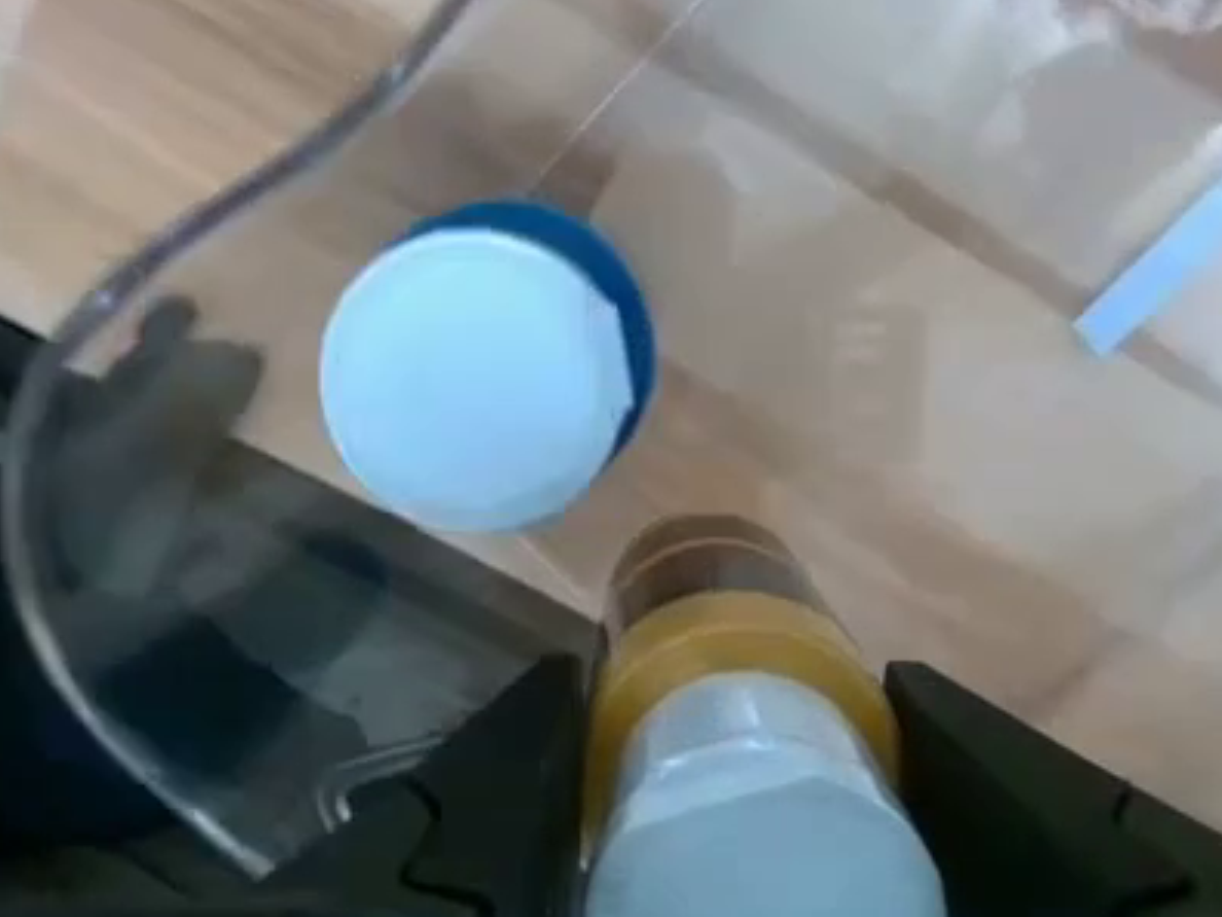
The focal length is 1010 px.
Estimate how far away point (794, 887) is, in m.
0.072
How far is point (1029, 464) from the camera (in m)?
0.195
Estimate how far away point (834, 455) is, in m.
0.194
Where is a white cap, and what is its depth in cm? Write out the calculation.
Position in the image: (476, 375)
Edge pixels: (322, 379), (627, 379)
Size in pixels = 627 - 322 = 305 px
Real size ≈ 2.6 cm
Depth = focal length × real size / size in pixels = 1010 × 2.6 / 305 = 8.6 cm
